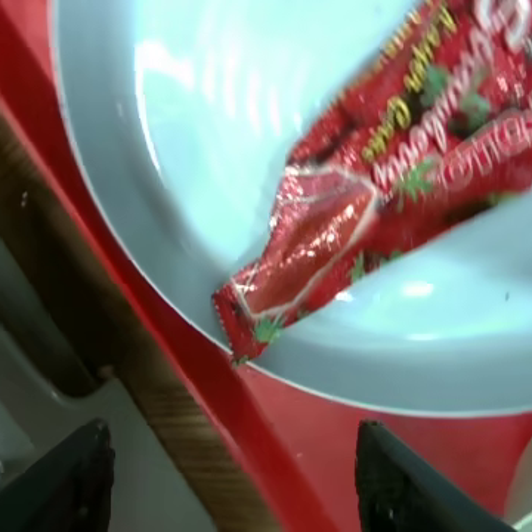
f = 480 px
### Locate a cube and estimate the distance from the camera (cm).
not in view

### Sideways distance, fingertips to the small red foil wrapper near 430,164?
right: 4.6 cm

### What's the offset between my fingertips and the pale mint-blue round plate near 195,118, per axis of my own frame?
left: 1.2 cm, up: 5.0 cm, forward: 8.4 cm

